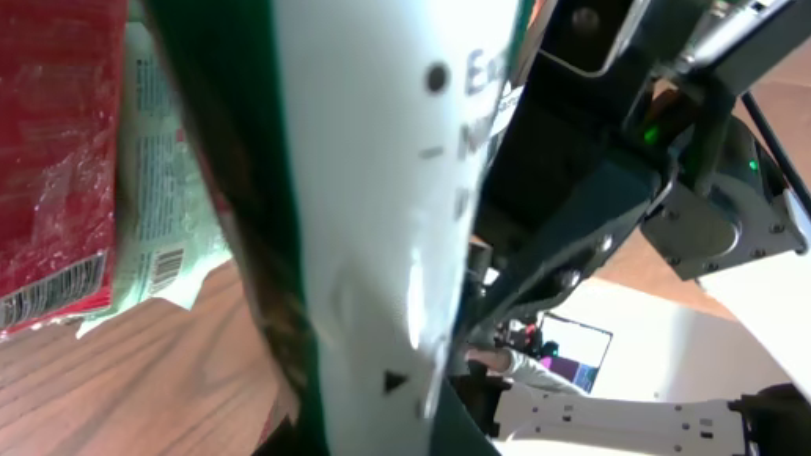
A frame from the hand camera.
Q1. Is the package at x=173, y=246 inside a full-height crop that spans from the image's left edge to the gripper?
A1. Yes.

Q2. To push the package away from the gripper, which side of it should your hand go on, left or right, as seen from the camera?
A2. Right.

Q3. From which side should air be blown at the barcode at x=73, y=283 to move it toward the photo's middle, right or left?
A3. Left.

